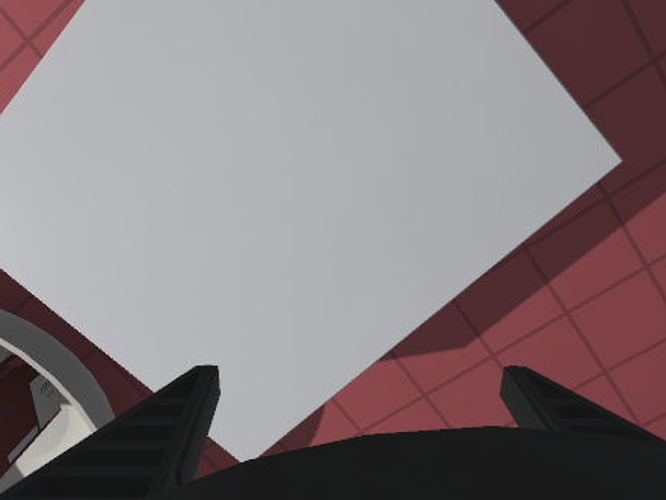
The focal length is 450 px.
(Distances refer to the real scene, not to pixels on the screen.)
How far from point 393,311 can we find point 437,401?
0.383 feet

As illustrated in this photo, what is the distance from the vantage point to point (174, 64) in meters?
0.148

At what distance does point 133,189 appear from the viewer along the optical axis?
161 millimetres

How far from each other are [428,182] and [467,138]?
1.9 centimetres

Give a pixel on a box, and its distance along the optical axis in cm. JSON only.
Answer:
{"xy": [272, 169], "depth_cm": 15.8}

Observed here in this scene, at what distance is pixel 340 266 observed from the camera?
0.170m

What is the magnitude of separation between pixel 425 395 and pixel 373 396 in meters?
0.030

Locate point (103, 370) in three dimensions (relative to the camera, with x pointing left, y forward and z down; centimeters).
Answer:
(13.4, 26.1, 7.1)

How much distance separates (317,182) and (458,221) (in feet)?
0.171

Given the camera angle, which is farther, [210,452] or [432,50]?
[210,452]

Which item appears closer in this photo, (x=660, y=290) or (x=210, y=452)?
(x=660, y=290)

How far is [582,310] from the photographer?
24.7 cm

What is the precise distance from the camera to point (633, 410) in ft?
0.875

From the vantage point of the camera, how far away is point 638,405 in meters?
0.266

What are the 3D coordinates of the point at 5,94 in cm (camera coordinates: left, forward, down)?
(15.8, 21.4, -7.5)

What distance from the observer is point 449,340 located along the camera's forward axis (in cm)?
25.3

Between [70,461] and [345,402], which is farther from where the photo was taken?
[345,402]

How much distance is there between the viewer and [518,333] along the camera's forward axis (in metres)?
0.252
